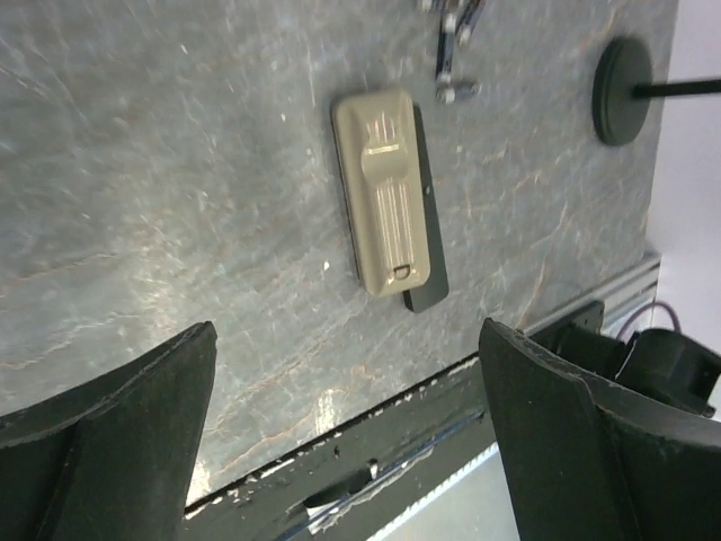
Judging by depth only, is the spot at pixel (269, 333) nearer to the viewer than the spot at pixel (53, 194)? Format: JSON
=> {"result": false}
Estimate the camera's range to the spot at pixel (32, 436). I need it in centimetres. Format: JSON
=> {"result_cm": 6.7}
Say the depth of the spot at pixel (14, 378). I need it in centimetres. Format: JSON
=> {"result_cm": 21.4}
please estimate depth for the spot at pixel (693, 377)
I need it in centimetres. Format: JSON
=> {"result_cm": 45.1}
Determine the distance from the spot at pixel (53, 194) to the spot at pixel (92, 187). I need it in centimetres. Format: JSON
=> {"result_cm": 1.6}
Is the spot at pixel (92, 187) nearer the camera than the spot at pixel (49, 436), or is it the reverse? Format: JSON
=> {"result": "spot at pixel (49, 436)"}
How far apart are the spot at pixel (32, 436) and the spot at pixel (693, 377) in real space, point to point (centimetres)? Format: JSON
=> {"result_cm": 52.9}
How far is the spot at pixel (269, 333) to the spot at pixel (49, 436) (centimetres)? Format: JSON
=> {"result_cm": 23.4}
